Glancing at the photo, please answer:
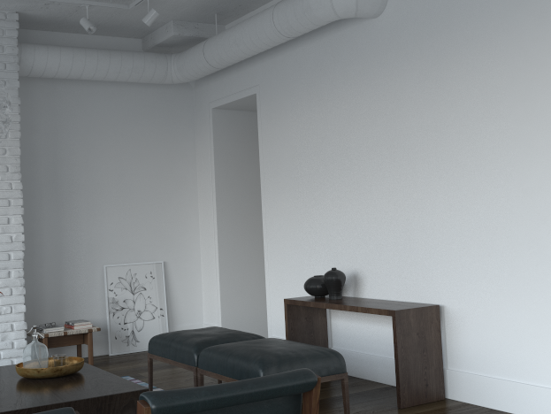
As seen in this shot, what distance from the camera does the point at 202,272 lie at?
8420 millimetres

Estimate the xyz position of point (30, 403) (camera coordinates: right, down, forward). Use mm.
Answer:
(-1176, 943, 3815)

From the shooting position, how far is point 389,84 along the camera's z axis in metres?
5.66

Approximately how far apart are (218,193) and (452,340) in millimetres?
3566

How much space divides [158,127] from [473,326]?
438 centimetres

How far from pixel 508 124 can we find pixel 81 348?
4.84m

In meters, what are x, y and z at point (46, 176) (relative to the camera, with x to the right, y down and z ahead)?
(-2.23, -0.30, 7.63)

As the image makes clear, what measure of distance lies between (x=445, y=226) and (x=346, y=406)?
1.38 m

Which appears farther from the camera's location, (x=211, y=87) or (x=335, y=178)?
(x=211, y=87)

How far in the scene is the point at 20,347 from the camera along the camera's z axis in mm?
6868

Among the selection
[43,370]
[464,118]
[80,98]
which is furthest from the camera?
[80,98]

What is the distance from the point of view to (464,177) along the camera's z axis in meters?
5.05

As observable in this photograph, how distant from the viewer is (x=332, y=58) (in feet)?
20.5

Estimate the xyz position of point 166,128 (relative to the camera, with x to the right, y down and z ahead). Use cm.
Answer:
(-116, -83, 831)

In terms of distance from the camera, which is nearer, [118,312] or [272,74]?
[272,74]

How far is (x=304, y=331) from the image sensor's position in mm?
6244

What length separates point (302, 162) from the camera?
21.9ft

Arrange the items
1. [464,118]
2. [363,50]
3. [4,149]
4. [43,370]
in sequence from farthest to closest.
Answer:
[4,149]
[363,50]
[464,118]
[43,370]

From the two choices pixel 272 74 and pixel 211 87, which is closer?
pixel 272 74

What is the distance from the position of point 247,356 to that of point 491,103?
7.01 ft

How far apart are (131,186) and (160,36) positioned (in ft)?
5.10

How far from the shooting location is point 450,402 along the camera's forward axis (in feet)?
16.8

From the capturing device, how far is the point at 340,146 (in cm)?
620
